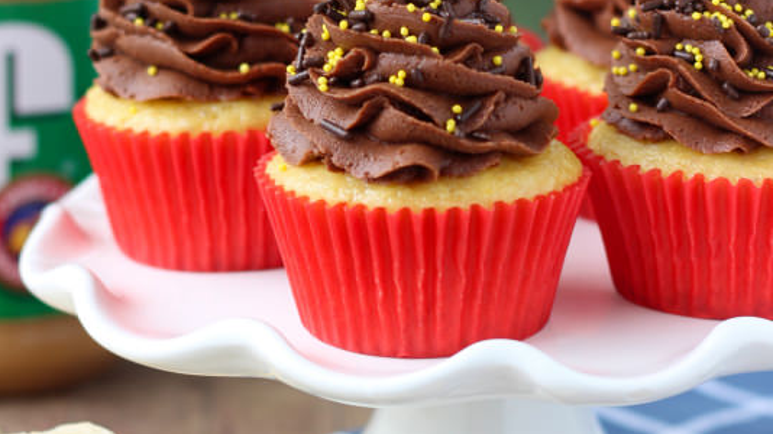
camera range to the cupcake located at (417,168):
54.5 centimetres.
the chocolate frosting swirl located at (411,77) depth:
54.1 centimetres.
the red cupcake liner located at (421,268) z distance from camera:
55.1 centimetres.
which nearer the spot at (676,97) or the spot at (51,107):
The spot at (676,97).
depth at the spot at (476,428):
59.6 centimetres.
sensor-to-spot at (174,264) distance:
61.9 centimetres.
